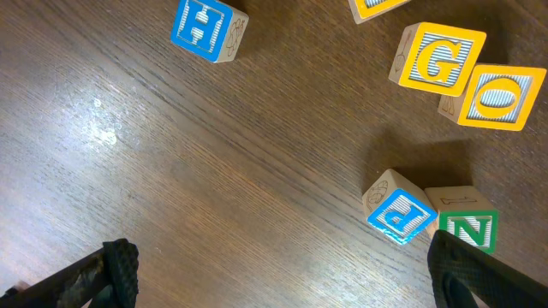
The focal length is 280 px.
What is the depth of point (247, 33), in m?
0.180
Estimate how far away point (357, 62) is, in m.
0.172
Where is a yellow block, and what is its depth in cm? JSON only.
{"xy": [493, 105], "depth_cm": 13.7}
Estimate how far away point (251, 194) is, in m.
0.220
